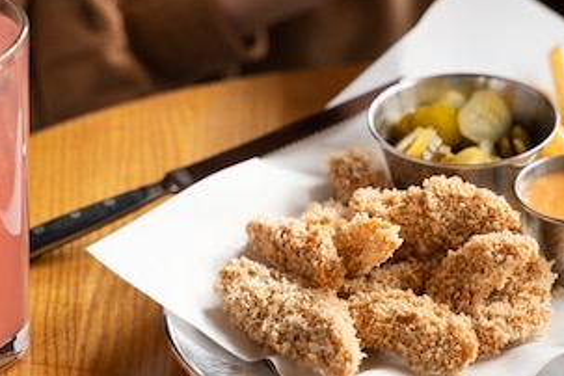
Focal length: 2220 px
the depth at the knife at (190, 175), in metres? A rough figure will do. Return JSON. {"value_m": 1.02}
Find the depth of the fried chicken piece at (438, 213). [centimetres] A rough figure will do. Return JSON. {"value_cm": 94}
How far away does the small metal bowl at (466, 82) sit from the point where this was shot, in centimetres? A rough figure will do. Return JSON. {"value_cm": 105}
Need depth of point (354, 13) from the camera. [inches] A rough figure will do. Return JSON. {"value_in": 52}
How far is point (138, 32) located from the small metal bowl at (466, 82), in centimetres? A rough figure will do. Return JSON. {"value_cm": 27}
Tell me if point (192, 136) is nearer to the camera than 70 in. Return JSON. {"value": true}
